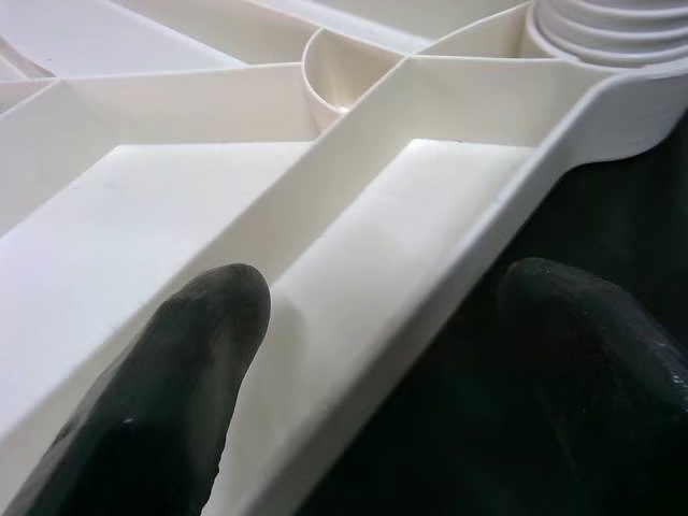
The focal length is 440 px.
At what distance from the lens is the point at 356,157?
5.60 inches

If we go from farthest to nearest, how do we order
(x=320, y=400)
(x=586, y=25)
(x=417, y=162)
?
1. (x=417, y=162)
2. (x=586, y=25)
3. (x=320, y=400)

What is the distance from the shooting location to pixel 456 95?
0.141m

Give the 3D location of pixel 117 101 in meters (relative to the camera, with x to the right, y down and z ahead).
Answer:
(-0.097, -0.066, 0.183)

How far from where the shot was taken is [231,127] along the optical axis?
0.173 m

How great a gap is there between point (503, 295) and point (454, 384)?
0.082 feet

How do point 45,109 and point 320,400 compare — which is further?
point 45,109

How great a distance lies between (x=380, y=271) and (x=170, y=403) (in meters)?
0.072

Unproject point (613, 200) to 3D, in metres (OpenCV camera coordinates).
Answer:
(0.080, -0.017, 0.129)

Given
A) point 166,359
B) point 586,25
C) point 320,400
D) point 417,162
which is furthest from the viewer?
point 417,162

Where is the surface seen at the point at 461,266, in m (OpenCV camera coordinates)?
(0.027, 0.002, 0.102)

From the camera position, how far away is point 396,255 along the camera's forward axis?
12.2 cm

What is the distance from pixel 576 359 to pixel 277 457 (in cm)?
5.6

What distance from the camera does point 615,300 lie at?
7.0 cm

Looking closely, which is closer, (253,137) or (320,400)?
(320,400)

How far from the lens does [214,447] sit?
68mm

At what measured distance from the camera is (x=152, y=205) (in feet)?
0.547

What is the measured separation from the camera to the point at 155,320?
2.72 inches

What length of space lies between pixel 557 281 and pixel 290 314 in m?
0.067

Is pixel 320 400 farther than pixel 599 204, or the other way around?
pixel 599 204

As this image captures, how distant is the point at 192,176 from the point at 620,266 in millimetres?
148

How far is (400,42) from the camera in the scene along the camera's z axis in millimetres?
179

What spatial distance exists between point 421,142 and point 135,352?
0.118 m
